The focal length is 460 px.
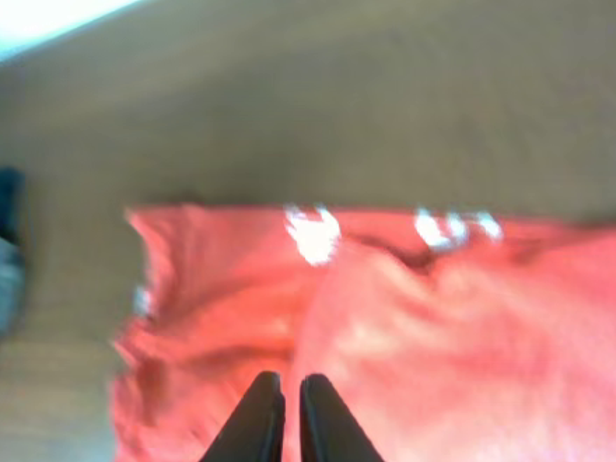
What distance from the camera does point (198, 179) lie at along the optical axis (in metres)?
0.44

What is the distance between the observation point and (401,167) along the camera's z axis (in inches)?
14.14

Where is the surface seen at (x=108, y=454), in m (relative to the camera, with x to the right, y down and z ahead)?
(-0.190, 0.213, 0.423)

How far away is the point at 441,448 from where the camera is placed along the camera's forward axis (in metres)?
0.29

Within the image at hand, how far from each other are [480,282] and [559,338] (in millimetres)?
54

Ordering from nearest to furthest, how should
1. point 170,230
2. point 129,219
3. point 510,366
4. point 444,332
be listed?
point 510,366, point 444,332, point 170,230, point 129,219

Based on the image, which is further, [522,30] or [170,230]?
[170,230]

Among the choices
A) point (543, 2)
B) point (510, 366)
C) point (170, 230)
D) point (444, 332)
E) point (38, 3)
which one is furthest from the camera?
point (38, 3)

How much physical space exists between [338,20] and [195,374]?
1.095 feet

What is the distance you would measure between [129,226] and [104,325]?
105mm

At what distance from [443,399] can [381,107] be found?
227 millimetres

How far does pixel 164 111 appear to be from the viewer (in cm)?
48.6

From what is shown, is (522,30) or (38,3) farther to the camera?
(38,3)

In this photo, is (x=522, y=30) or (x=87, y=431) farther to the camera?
(x=87, y=431)

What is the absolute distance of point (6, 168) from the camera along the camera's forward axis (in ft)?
1.91

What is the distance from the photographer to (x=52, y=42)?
610 millimetres

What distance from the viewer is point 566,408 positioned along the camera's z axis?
0.26 metres

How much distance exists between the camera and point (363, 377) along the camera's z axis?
12.28 inches

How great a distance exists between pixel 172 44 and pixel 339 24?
0.666 ft

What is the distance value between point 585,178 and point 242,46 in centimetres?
32.8

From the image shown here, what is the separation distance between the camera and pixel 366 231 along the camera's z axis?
344 mm

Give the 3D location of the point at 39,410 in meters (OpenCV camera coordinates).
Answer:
(-0.288, 0.193, 0.474)

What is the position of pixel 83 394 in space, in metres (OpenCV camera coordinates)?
(-0.229, 0.166, 0.452)
